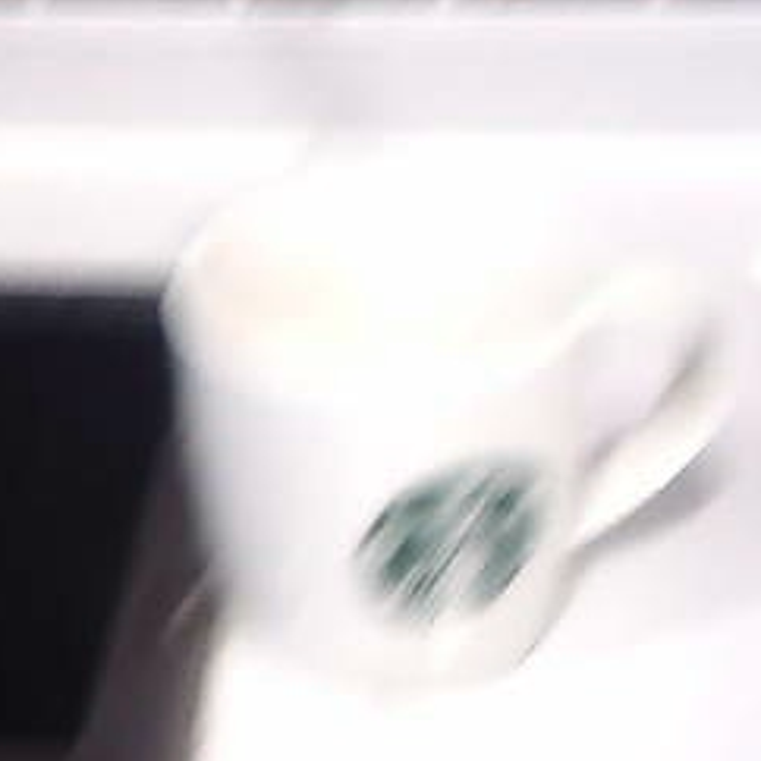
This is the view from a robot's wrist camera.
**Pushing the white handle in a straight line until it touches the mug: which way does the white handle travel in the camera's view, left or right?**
Left.

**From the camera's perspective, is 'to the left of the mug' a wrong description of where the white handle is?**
Yes.

